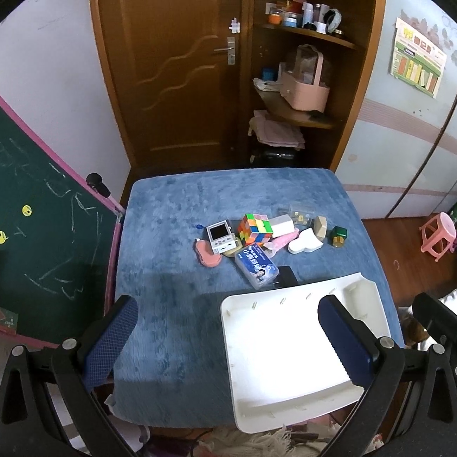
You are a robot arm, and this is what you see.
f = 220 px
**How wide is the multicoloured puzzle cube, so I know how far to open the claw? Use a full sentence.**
The estimated width of the multicoloured puzzle cube is 2.8 in.

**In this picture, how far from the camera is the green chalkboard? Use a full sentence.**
The distance between the lens and the green chalkboard is 14.6 in.

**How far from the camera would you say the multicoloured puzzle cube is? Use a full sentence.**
The estimated depth of the multicoloured puzzle cube from the camera is 17.2 in.

